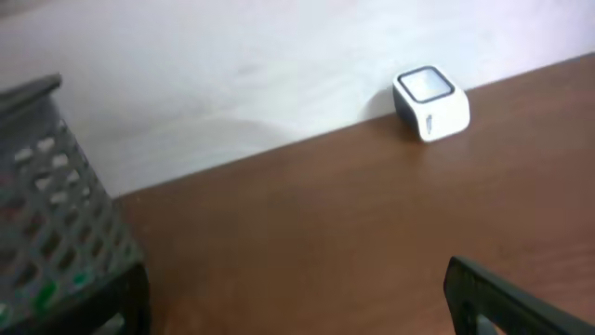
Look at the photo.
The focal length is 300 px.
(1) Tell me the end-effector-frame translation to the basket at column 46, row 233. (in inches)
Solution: Left by 9.0 in / down by 3.9 in / forward by 5.7 in.
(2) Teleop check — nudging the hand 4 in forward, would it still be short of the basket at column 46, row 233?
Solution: Yes.
